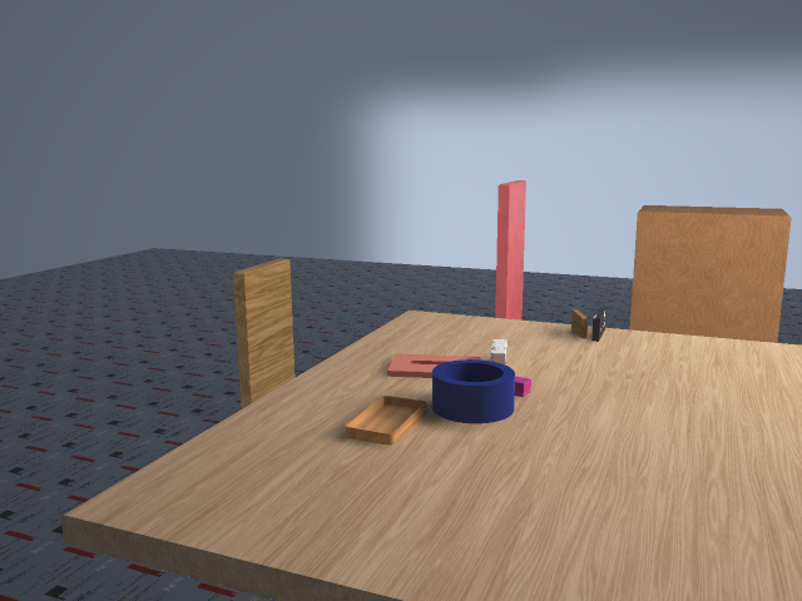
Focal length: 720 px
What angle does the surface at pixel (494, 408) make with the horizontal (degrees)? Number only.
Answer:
90
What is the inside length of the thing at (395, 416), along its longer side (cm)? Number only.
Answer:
10.8
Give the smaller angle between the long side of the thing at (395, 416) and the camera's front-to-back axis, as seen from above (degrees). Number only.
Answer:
23
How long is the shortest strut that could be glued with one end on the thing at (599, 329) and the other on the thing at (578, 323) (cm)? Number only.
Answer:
1.0
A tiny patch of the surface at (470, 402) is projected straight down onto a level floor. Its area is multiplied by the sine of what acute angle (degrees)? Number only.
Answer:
0
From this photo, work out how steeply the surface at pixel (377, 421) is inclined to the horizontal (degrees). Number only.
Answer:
0
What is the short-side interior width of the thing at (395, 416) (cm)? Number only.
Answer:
5.8
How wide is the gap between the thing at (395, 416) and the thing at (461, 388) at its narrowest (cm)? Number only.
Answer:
0.9
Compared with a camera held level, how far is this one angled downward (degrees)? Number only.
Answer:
13
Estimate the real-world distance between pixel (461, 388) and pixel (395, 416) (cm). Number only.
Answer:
9.1
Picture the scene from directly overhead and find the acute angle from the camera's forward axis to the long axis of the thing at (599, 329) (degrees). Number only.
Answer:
23
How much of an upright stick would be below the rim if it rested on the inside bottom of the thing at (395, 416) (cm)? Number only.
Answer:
1.1
